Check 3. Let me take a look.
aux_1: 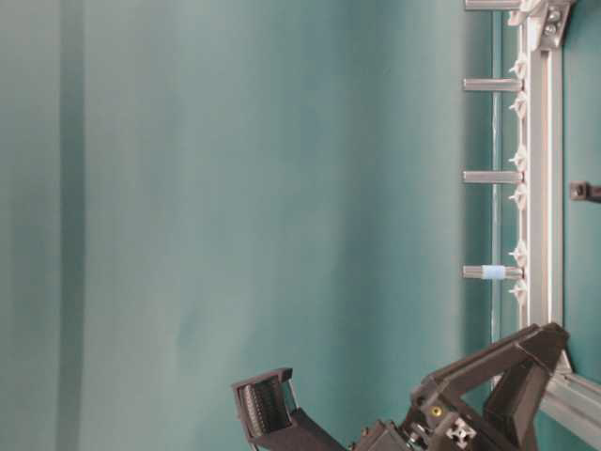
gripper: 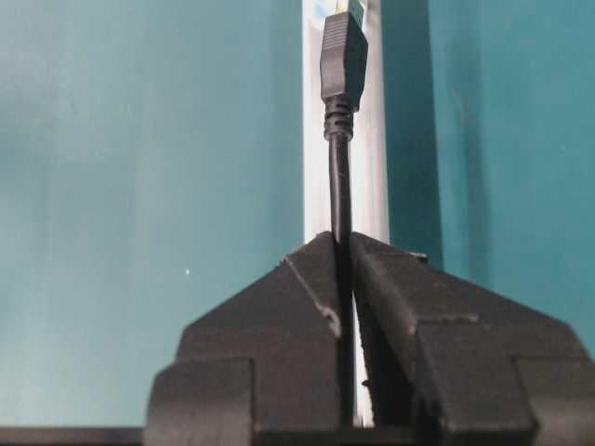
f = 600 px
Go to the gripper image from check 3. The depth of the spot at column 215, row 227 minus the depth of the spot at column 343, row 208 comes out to 88mm.
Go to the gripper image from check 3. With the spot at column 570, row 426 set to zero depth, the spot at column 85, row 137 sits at 192mm.
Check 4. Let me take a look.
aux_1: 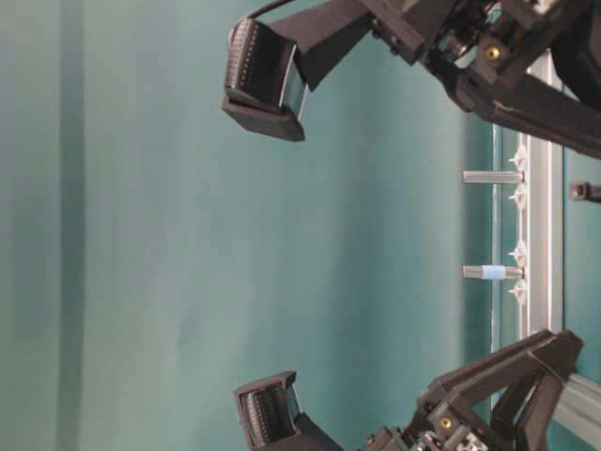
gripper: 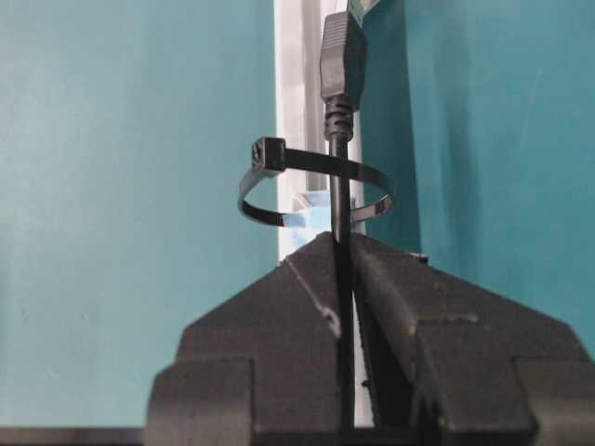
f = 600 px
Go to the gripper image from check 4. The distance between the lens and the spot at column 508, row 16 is 241mm.
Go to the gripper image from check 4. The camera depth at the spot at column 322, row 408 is 66mm.
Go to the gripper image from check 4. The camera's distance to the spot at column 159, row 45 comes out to 255mm.
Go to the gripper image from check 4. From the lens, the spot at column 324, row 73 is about 160mm away.
